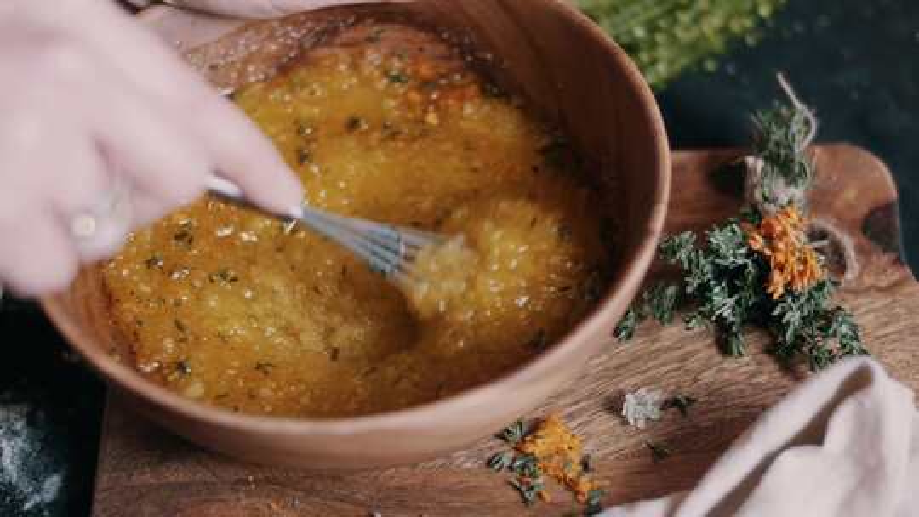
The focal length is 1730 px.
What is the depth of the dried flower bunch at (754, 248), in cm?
63.0
